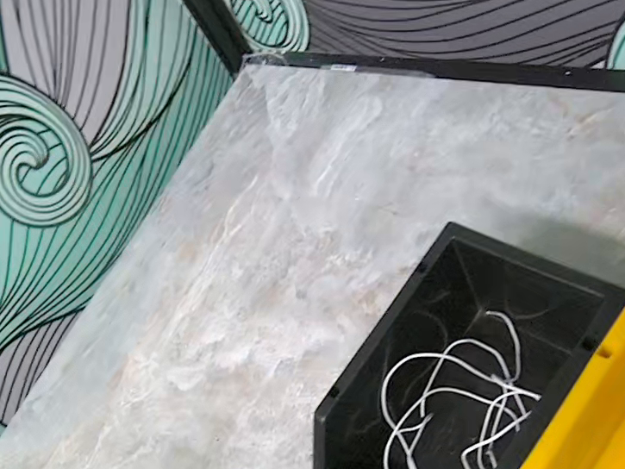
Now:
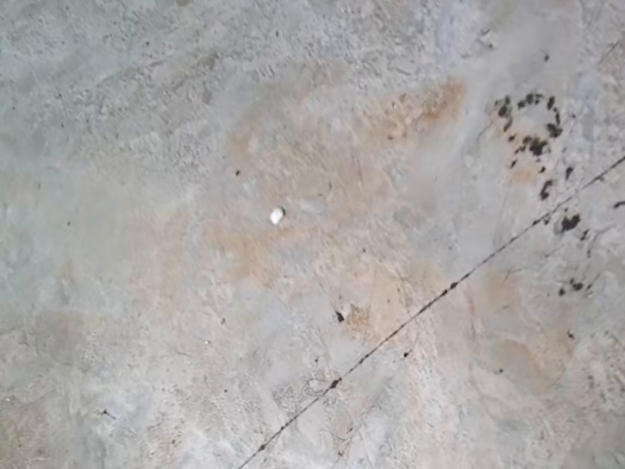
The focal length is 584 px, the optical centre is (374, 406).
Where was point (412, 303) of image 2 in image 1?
out of view
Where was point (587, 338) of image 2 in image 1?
out of view
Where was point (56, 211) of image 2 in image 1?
out of view
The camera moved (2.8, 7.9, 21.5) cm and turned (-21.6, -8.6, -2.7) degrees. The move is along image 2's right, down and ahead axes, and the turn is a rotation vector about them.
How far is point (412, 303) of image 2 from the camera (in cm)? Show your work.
Match in image 1: out of view, so can't triangulate
Estimated depth ≈ 16.6 cm
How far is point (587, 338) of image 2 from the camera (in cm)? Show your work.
Match in image 1: out of view, so can't triangulate
Estimated depth ≈ 14.2 cm
